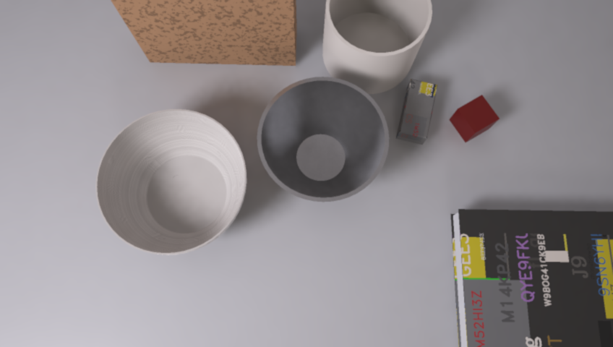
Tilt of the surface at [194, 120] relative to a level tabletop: 77 deg
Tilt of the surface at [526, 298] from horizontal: 0 deg
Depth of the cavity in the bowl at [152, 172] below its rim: 5 centimetres
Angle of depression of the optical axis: 75 deg
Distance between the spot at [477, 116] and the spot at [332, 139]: 13 centimetres
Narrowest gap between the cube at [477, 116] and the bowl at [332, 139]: 8 centimetres
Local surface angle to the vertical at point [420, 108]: 90 deg
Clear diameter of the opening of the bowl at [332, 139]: 10 centimetres
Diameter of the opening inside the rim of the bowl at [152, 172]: 12 centimetres
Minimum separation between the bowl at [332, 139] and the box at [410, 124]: 3 centimetres
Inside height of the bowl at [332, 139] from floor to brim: 6 centimetres
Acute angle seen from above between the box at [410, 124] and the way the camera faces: 13 deg
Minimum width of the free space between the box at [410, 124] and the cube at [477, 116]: 2 centimetres
